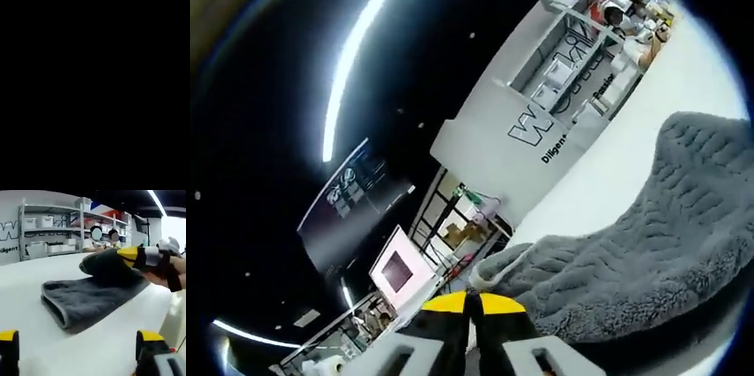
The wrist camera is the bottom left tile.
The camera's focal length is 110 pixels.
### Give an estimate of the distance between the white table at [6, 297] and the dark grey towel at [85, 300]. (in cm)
About 24.5 cm.

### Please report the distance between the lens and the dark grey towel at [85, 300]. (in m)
About 0.233 m.

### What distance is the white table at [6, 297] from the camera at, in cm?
About 25.7 cm.

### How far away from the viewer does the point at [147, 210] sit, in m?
About 4.451 m.

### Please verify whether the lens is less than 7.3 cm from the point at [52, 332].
Nope.

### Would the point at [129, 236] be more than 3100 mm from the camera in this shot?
Yep.

